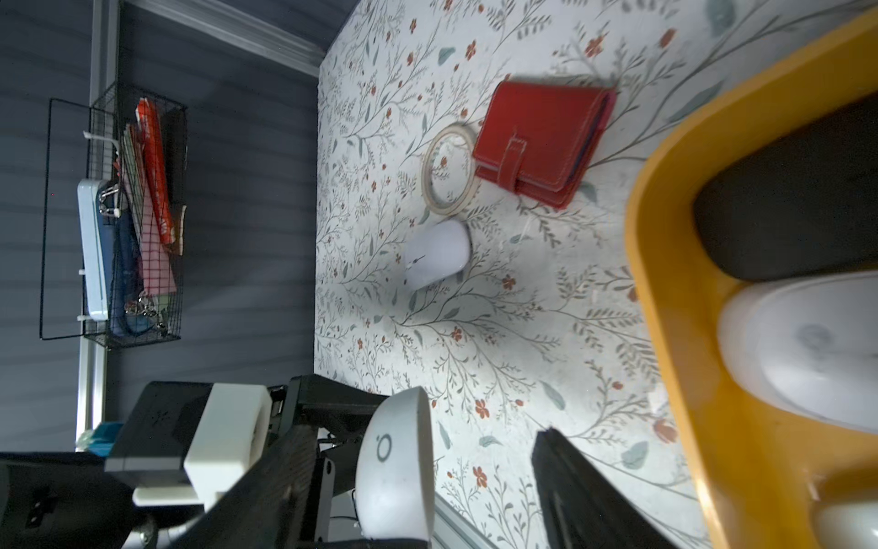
Question: Should the end effector go left or right so it's aligned with the white mouse at (437, 250)?
Answer: right

Question: By how much should the gripper move forward to bring its tips level with the white mouse at (437, 250) in cm?
Answer: 24.4 cm

